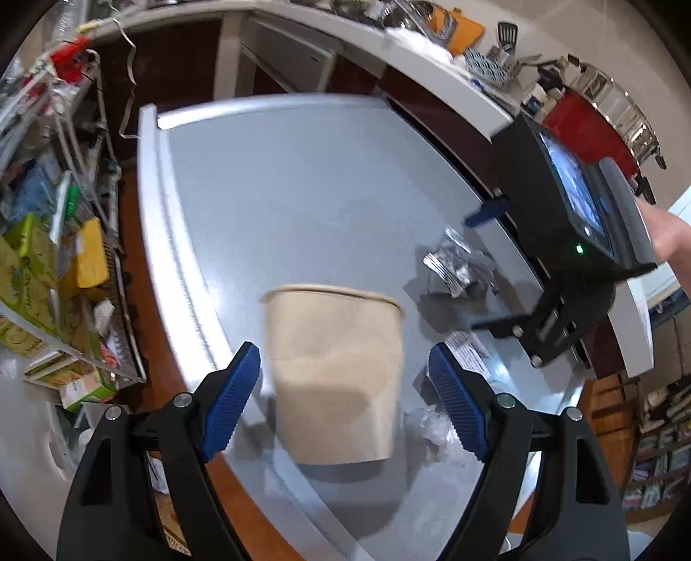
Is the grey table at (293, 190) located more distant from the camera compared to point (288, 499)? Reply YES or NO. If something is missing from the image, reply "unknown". YES
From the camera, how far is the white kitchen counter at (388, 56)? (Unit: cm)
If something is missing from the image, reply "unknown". 30.6
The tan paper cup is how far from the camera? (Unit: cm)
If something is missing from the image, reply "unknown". 13.4
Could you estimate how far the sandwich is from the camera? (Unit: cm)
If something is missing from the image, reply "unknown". unknown
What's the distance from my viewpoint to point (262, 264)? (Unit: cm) 18.0
